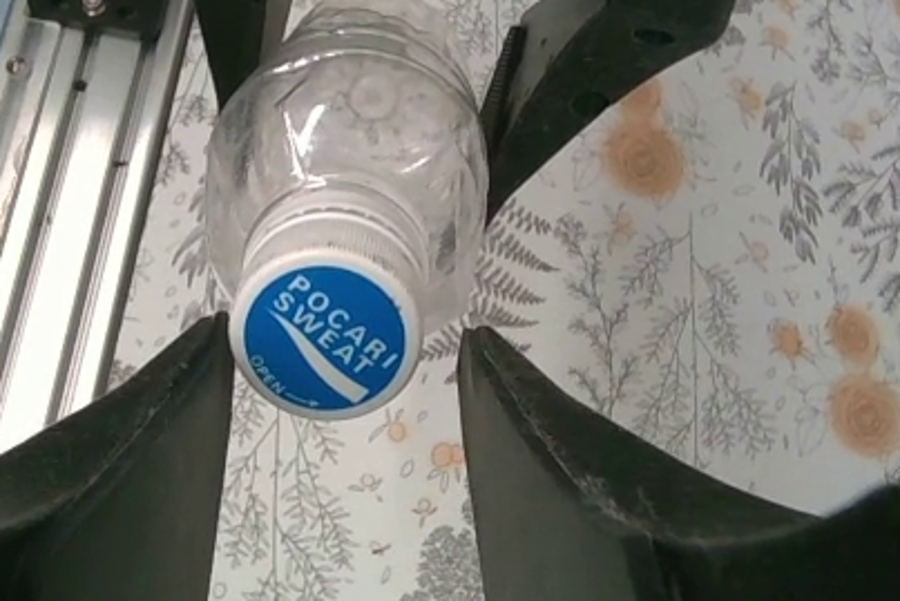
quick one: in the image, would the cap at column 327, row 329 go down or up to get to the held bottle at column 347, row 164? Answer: up
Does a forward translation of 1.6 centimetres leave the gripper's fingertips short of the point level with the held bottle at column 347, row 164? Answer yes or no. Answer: yes
